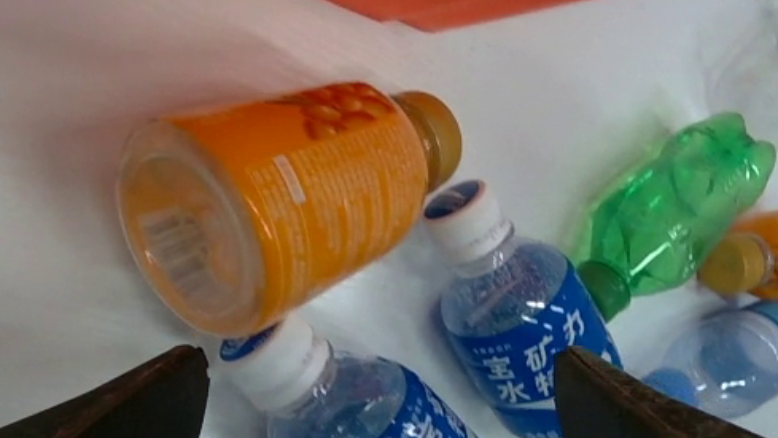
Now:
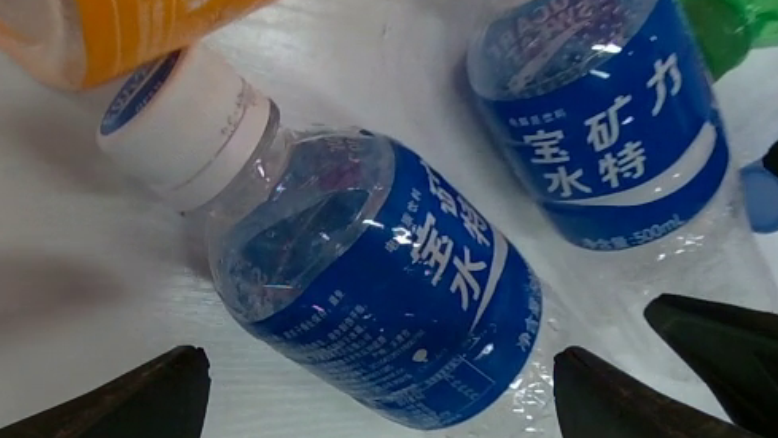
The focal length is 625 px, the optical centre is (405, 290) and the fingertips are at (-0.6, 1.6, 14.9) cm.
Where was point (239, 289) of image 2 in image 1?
out of view
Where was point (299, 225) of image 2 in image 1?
[343, 422]
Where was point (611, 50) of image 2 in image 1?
[539, 306]
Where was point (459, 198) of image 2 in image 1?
[443, 404]
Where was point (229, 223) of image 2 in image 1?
[293, 421]
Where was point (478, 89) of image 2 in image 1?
[451, 329]
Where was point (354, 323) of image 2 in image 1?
out of view
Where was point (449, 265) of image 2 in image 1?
out of view
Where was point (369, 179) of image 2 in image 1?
[390, 391]
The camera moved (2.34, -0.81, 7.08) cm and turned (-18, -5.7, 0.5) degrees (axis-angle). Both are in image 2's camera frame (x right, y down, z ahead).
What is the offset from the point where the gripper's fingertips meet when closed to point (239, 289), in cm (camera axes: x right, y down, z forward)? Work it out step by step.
Same point in image 1: out of view, so can't triangulate
Depth ≈ 14.1 cm
Right of the camera = (x − centre x) × depth ÷ focal length = (239 − 405) × 14.1 ÷ 625 = -3.7 cm
Down from the camera = (y − centre y) × depth ÷ focal length = (289 − 290) × 14.1 ÷ 625 = 0.0 cm
Offset = (right, down, depth) − fingertips = (-3.7, 0.0, 14.1) − (-0.6, 1.6, 14.9) = (-3.1, -1.6, -0.8) cm
Between the fingers? maybe
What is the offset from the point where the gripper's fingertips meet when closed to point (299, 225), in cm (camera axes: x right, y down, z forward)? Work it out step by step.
Same point in image 1: (343, 422)
Lens distortion: small
With the camera's turn undone = (343, 422) rotated by (18, 5.7, -0.5) degrees = (407, 223)
Shift in x = 407 − 299 = 108 px
Pixels from centre = 407 − 405 = 2 px
Depth = (focal length × move right − pixels from centre × move ahead) ÷ shift = (625 × 2.34 − 2 × 7.08) ÷ 108 = (1462.5 − 14.16) ÷ 108 = 1448.34 ÷ 108 = 13.4 cm
Right of the camera = (x − centre x) × depth ÷ focal length = (299 − 405) × 13.4 ÷ 625 = -2.3 cm
Down from the camera = (y − centre y) × depth ÷ focal length = (225 − 290) × 13.4 ÷ 625 = -1.4 cm
Offset = (right, down, depth) − fingertips = (-2.3, -1.4, 13.4) − (-0.6, 1.6, 14.9) = (-1.7, -3.0, -1.5) cm
Between the fingers? no
